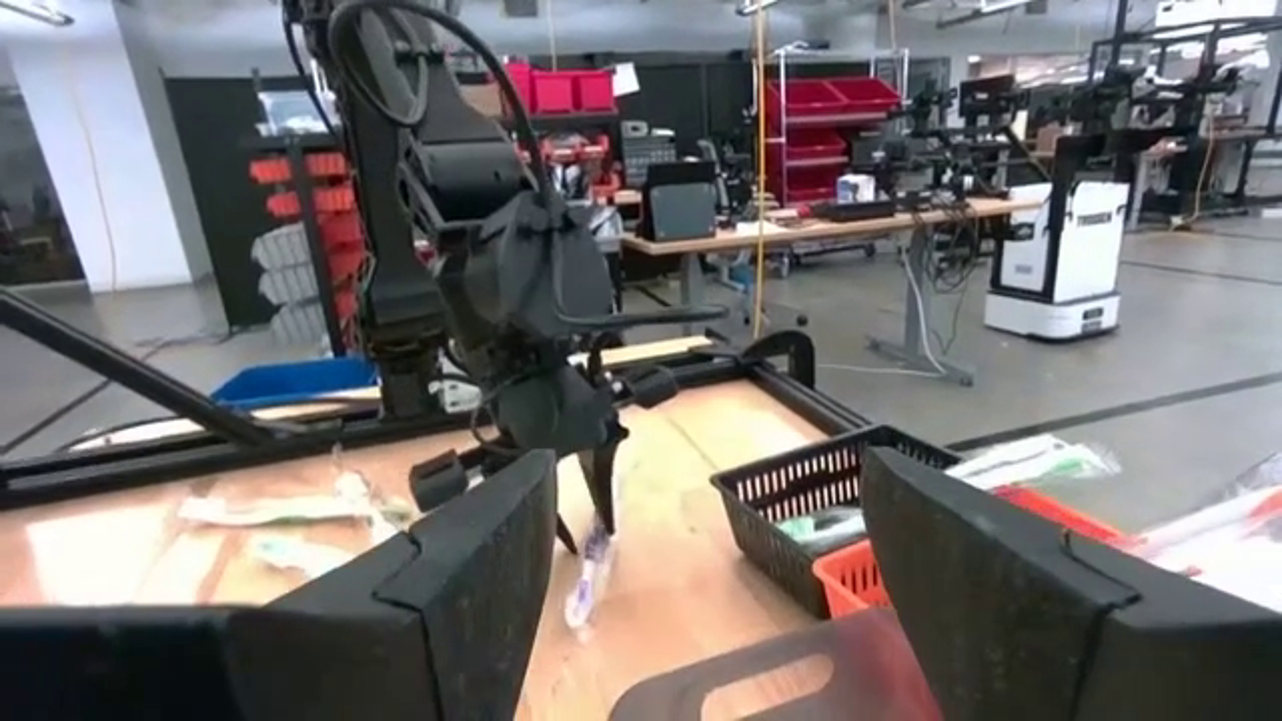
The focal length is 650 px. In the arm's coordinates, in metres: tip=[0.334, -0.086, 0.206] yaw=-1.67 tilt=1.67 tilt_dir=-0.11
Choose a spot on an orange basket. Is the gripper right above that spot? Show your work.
Orange basket: at (848, 573)
Going straight down, the gripper lands: below the image
Offset right in the image ≈ 0.082 m
Offset up in the image ≈ 0.188 m
Image right, in the arm's axes = (cos(yaw), sin(yaw)) = (cos(-1.67), sin(-1.67)) = (-0.099, -0.995)
Image up, in the arm's axes = (-sin(yaw), cos(yaw)) = (0.995, -0.099)
Move = offset right * image right + offset up * image up = 0.082 * (-0.099, -0.995) + 0.188 * (0.995, -0.099) = (0.179, -0.100) m
Goal = tip + move = (0.334, -0.086) + (0.179, -0.100) = (0.513, -0.186) m
Length of the move = sqrt(0.179^2 + (-0.100)^2) = 0.205 m
Lined up (within 0.02 m)? 0.205 >= 0.02, so no
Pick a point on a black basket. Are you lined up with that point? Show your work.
Black basket: at (804, 481)
Going straight down, the gripper lands: below the image
Offset right in the image ≈ 0.089 m
Offset up in the image ≈ 0.312 m
Image right, in the arm's axes = (cos(yaw), sin(yaw)) = (cos(-1.67), sin(-1.67)) = (-0.099, -0.995)
Image up, in the arm's axes = (-sin(yaw), cos(yaw)) = (0.995, -0.099)
Move = offset right * image right + offset up * image up = 0.089 * (-0.099, -0.995) + 0.312 * (0.995, -0.099) = (0.302, -0.119) m
Goal = tip + move = (0.334, -0.086) + (0.302, -0.119) = (0.636, -0.205) m
Length of the move = sqrt(0.302^2 + (-0.119)^2) = 0.325 m
Lined up (within 0.02 m)? 0.325 >= 0.02, so no
